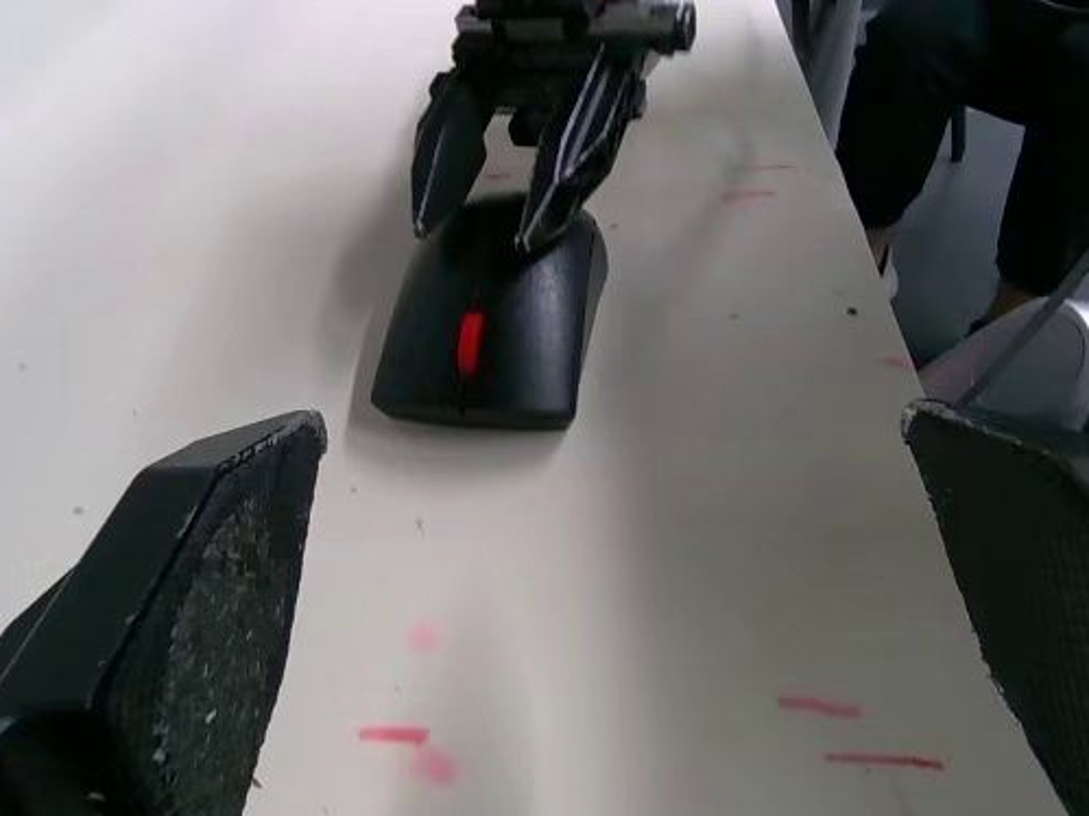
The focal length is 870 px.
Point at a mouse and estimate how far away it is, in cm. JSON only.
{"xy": [487, 321], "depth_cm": 24.3}
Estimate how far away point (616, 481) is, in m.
0.23
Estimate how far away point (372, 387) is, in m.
0.25
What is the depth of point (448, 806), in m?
0.17
